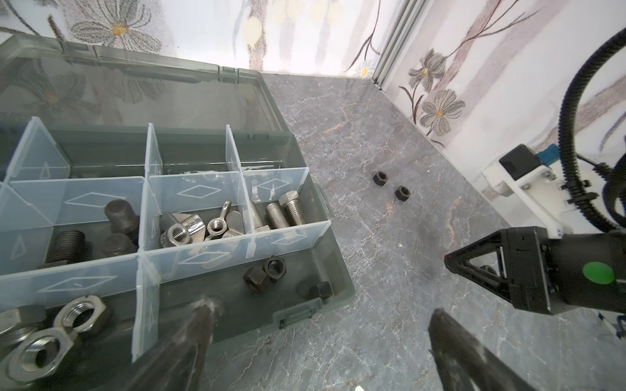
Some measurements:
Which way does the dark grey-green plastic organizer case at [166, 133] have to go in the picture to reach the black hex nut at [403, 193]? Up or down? down
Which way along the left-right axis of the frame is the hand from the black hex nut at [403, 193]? left
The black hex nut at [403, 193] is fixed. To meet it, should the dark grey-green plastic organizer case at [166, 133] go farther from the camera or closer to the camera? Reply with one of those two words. farther
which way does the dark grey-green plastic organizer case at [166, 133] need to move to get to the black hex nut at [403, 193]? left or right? right
